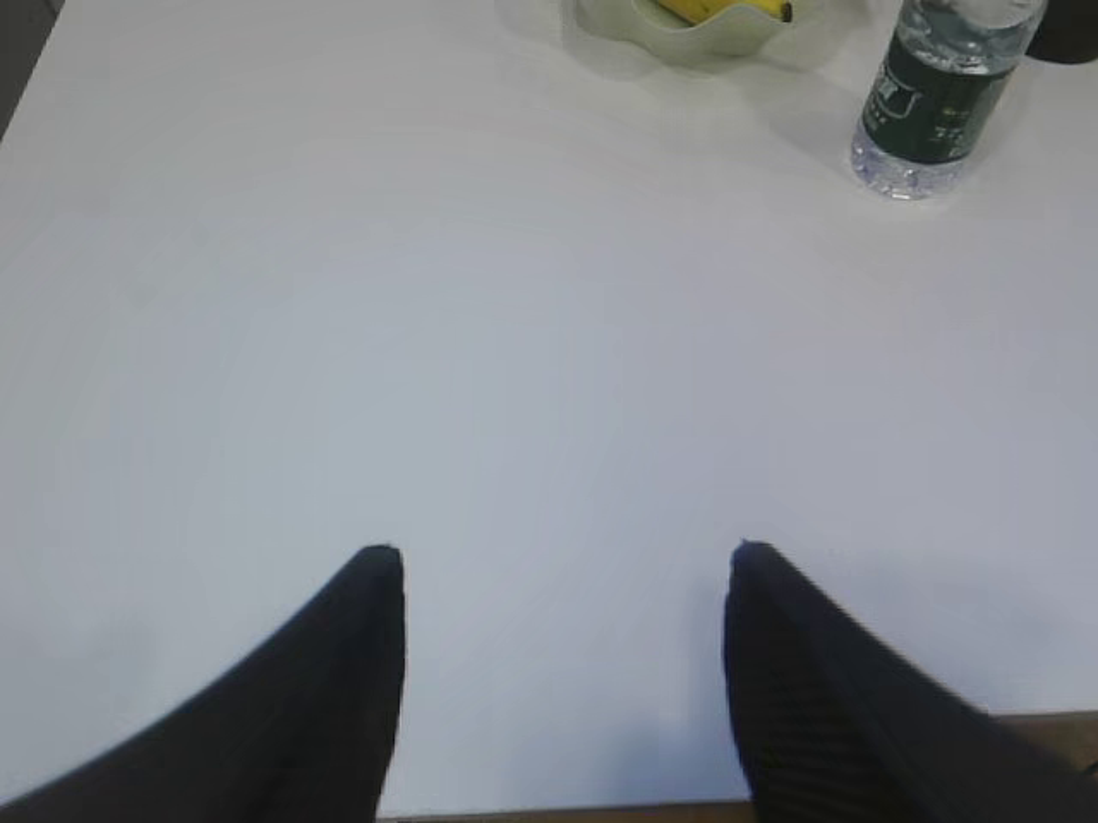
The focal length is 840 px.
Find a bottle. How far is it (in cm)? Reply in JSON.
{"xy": [939, 95], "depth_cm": 40.0}
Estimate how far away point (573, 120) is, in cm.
48.8
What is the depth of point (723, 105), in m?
0.497
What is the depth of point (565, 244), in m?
0.436
